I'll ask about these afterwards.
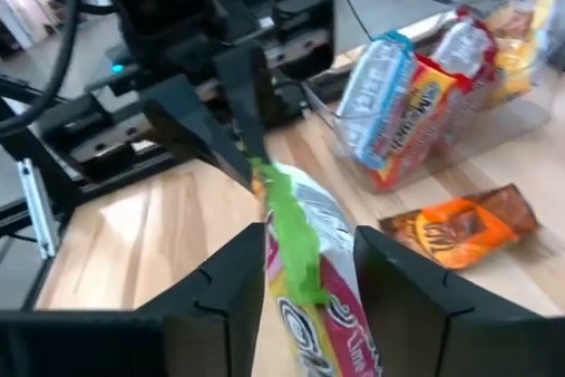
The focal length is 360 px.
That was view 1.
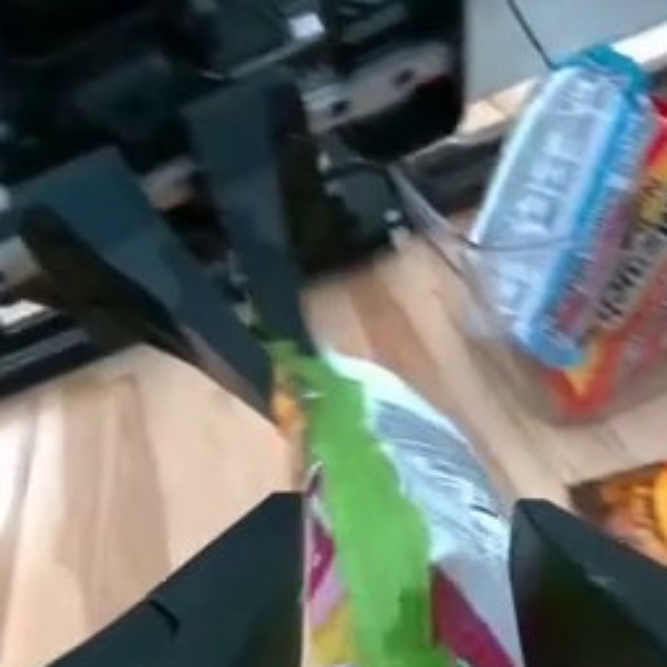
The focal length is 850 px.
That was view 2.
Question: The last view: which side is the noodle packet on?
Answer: right

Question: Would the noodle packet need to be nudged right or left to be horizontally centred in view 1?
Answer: left

